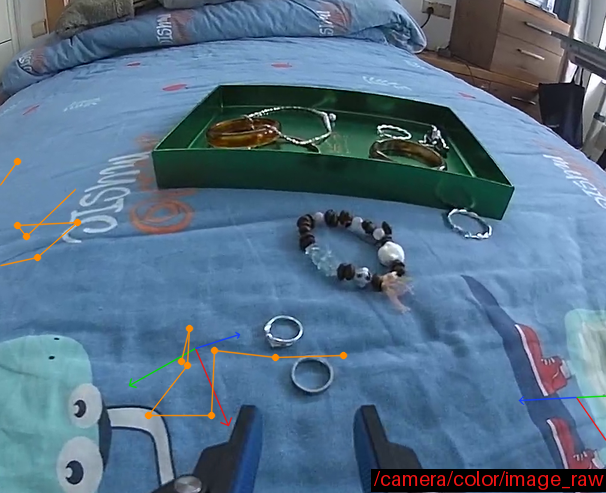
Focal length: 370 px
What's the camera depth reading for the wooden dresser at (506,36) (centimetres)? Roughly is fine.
137 centimetres
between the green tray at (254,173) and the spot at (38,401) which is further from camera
the green tray at (254,173)
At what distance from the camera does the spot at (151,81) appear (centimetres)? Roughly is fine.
64 centimetres
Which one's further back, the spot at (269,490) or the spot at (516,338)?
the spot at (516,338)
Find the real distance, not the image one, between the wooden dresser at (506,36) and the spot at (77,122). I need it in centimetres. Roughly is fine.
179 centimetres
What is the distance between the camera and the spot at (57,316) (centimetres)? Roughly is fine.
19 centimetres
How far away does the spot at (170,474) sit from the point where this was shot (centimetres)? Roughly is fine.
13 centimetres
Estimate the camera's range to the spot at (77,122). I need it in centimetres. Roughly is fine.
48 centimetres
